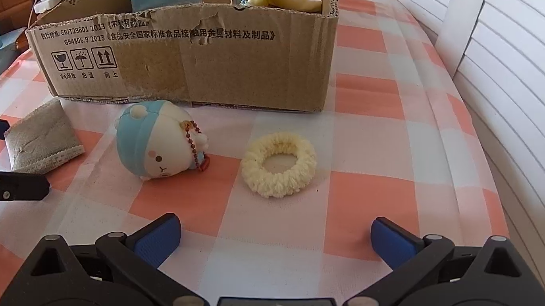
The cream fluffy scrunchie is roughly 1.7 in across.
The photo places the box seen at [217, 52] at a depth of 7.0 in.
